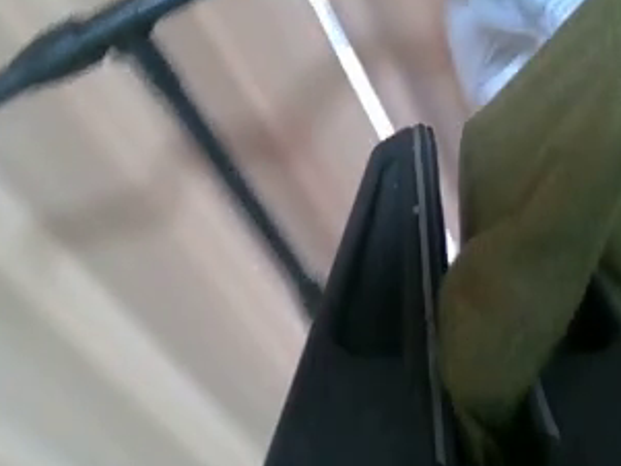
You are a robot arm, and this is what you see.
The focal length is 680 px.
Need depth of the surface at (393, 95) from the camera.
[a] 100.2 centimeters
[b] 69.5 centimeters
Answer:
b
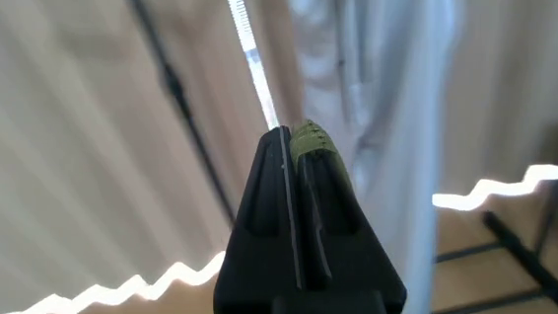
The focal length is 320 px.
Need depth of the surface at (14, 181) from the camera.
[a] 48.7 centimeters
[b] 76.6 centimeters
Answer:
b
